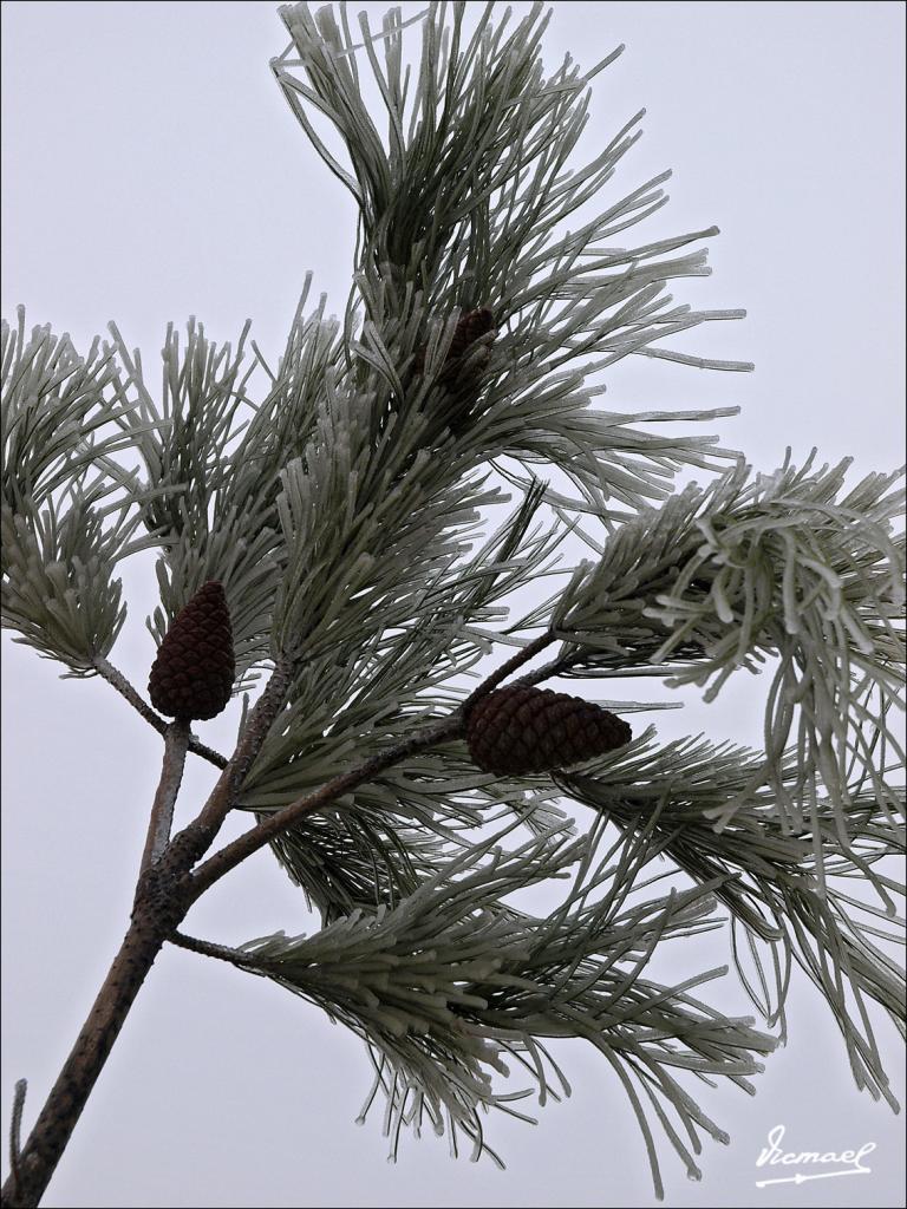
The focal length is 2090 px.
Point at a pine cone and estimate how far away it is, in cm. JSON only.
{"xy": [539, 731], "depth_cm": 88.6}
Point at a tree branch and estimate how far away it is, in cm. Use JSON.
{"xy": [352, 777], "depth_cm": 92.3}
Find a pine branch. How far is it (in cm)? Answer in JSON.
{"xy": [511, 988], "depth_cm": 91.4}
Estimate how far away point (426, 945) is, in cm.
89.2
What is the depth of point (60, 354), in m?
1.038
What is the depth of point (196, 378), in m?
1.126
